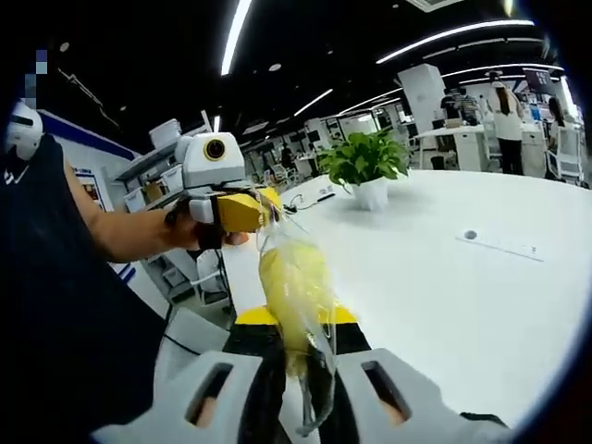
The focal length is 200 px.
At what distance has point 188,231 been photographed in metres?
0.247

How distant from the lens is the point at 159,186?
1.918 metres

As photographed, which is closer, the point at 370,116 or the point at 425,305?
the point at 425,305

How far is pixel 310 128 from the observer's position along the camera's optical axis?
226.12 inches

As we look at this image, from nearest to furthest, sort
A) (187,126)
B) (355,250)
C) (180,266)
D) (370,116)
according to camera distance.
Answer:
(355,250)
(180,266)
(187,126)
(370,116)

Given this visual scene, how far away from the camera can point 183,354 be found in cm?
24.0

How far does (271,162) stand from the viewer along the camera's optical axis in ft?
19.383

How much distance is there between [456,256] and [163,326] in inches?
26.75

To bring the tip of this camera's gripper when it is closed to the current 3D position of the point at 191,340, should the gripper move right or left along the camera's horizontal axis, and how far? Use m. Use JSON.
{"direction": "left", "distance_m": 0.212}

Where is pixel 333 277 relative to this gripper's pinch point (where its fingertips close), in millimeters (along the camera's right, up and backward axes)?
(88, -103, -382)

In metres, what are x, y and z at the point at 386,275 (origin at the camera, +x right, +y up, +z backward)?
(0.220, -0.139, -0.434)

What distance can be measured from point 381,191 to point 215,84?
350.8 cm

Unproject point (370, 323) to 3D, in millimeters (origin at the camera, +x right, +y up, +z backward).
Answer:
(143, -204, -323)

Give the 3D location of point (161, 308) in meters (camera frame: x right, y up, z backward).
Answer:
(-1.718, -1.135, -1.837)

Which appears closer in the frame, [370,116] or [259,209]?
[259,209]

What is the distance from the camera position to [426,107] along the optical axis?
138.66 inches

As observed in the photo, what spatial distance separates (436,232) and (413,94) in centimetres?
525.1

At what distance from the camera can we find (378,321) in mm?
318

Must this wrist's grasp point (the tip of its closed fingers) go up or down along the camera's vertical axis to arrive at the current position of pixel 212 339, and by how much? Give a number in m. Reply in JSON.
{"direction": "down", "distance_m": 0.191}

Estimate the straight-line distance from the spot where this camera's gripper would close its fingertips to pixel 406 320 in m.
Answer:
0.289

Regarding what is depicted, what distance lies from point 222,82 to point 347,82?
3.334 meters

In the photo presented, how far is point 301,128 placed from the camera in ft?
19.055

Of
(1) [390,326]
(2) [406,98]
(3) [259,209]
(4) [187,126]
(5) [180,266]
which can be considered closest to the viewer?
(3) [259,209]

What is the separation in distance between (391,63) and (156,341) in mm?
5663

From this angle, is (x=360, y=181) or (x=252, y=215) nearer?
(x=252, y=215)

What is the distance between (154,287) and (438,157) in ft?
15.597

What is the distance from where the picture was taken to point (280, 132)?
5.744 m
